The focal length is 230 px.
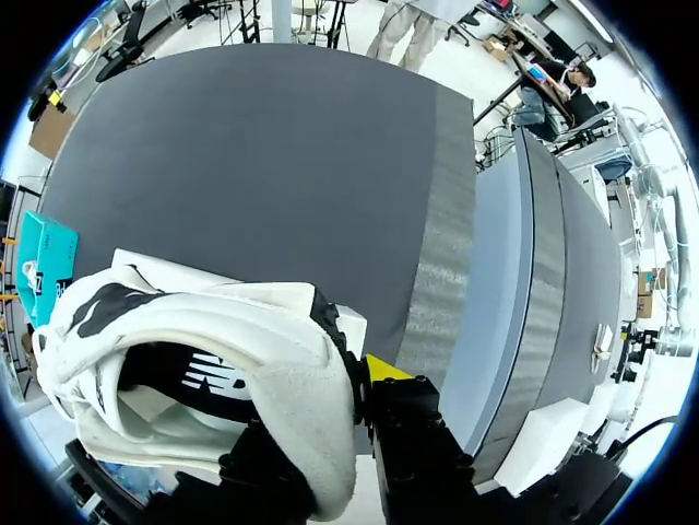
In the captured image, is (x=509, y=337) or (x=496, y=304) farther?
(x=496, y=304)

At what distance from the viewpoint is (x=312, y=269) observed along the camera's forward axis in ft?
1.28

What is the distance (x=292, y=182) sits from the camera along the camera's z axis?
396 mm

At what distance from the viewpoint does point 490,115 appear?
145.9cm

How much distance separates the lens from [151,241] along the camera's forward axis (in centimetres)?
34.1

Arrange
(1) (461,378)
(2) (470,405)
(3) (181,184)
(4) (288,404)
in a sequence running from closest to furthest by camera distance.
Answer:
(4) (288,404) < (3) (181,184) < (2) (470,405) < (1) (461,378)

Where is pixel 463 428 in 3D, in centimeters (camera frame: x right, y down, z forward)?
(36.9, 50.7, 53.2)

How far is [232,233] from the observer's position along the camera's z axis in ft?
1.22

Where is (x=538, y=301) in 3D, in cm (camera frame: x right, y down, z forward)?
(55.0, 9.5, 48.9)

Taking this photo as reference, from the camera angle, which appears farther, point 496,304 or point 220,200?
point 496,304

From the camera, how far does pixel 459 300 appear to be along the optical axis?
43.6 cm

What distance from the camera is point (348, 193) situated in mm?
411

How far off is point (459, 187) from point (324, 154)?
0.991 ft

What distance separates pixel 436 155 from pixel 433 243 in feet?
0.69

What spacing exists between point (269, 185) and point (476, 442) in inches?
33.67

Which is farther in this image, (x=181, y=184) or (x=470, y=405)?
(x=470, y=405)

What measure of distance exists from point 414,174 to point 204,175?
0.43 metres

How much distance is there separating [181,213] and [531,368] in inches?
37.91

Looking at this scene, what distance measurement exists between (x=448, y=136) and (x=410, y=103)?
0.416 feet

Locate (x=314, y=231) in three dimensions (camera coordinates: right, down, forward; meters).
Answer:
(-0.058, -0.064, 0.396)

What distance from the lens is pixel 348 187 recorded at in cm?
41.2

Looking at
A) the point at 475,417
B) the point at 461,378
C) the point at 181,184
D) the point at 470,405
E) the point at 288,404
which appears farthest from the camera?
the point at 461,378

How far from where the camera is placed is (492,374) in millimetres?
528
